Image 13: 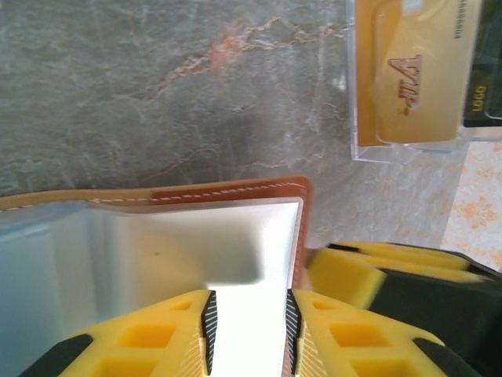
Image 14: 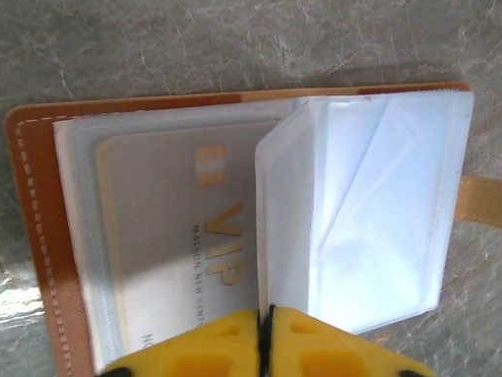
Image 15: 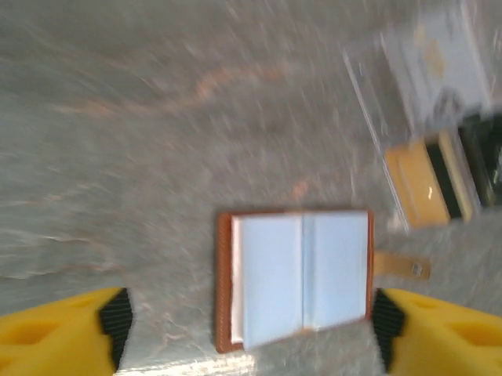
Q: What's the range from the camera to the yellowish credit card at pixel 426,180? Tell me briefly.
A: Roughly 28.4 centimetres from the viewpoint.
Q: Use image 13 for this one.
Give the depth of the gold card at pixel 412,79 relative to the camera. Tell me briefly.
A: 16.7 centimetres from the camera.
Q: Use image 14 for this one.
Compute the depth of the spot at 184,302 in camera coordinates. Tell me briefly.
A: Roughly 11.4 centimetres.
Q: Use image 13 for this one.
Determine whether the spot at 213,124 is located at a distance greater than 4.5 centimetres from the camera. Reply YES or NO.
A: YES.
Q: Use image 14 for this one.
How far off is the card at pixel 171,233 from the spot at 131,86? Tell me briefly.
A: I'd say 4.0 centimetres.
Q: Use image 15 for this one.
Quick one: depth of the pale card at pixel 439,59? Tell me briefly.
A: It's roughly 25.6 centimetres from the lens.
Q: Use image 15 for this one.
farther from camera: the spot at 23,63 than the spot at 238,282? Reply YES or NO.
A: NO.
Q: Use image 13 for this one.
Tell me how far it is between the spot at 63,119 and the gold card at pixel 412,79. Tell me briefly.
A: I'd say 16.8 centimetres.
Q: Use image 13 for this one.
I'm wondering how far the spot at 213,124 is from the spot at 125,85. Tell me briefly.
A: Around 3.4 centimetres, point to point.
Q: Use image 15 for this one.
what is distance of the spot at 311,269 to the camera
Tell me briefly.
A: Close to 25.9 centimetres.
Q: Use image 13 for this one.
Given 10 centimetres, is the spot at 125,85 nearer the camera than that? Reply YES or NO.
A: YES.
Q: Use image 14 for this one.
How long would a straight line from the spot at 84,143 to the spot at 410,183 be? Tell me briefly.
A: Somewhere around 11.2 centimetres.
